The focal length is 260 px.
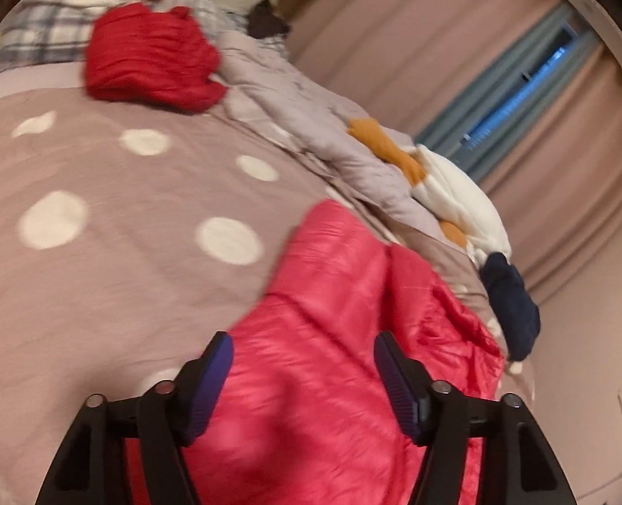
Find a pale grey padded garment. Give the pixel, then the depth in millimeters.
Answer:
(308,126), 605 millimeters

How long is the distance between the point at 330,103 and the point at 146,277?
1.044 meters

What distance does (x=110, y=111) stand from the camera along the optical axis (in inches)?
10.51

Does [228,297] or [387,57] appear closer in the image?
[228,297]

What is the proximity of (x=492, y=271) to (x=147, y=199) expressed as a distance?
0.749m

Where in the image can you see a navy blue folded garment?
(512, 308)

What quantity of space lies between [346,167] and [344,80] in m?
0.987

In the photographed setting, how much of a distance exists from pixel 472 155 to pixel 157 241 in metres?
1.385

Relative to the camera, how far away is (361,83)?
118.4 centimetres

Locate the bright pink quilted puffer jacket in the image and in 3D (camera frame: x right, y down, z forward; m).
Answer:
[329, 381], at (0.015, 0.103, 0.192)

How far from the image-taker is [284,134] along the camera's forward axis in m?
0.585

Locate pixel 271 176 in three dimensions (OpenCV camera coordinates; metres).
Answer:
(-0.064, -0.125, 0.416)

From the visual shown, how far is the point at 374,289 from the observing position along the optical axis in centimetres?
26.8

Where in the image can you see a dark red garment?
(151, 62)

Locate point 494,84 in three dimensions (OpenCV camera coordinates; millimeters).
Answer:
(921, -866, 869)

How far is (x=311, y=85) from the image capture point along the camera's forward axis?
0.973m

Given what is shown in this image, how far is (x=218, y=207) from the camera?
0.290 metres

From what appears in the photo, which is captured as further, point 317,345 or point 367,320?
point 367,320

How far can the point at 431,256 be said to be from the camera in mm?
525

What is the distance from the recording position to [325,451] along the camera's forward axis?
0.495 feet

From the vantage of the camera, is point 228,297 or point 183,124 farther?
point 183,124
